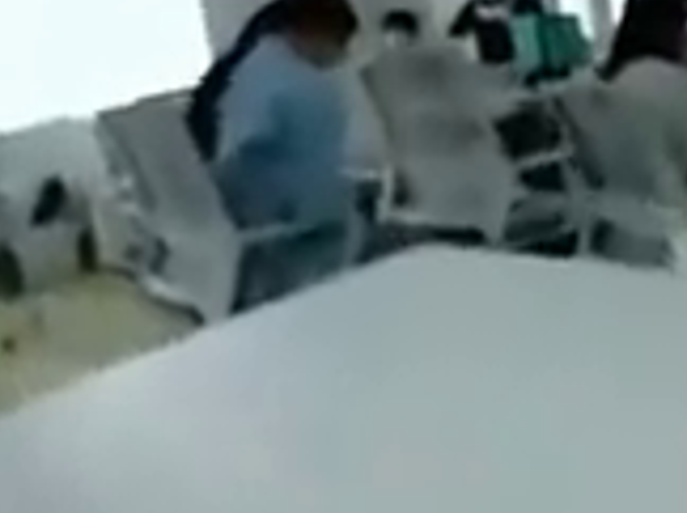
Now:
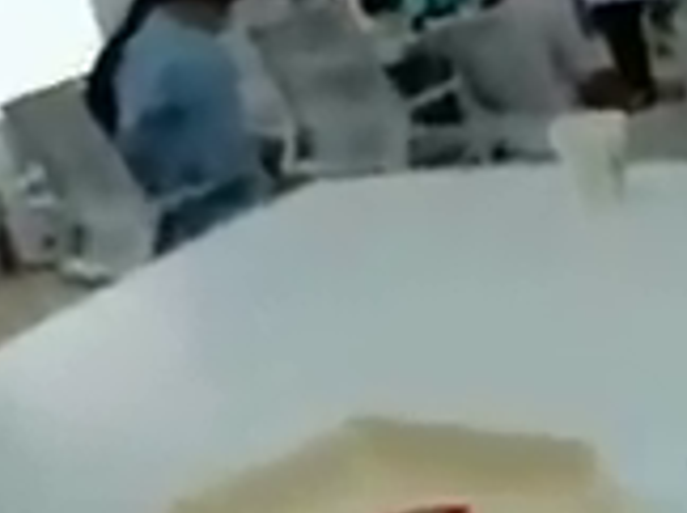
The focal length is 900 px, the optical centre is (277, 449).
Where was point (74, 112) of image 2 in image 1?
[173, 130]
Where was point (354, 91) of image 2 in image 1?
[459, 143]
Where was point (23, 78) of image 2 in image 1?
[126, 83]
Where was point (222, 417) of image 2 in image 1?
out of view
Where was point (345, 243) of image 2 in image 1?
[442, 333]
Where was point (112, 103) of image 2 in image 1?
[212, 128]
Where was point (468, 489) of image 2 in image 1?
out of view
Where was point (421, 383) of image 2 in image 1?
out of view
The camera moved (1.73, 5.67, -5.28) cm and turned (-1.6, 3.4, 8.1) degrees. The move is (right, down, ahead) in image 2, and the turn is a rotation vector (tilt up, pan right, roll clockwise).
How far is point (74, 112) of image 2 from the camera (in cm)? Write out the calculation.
Match in image 1: (173, 130)
Lens distortion: too large to triangulate
Depth: about 199.1 cm
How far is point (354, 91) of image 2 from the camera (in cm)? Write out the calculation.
Match in image 1: (459, 143)
Lens distortion: too large to triangulate
Depth: about 240.2 cm
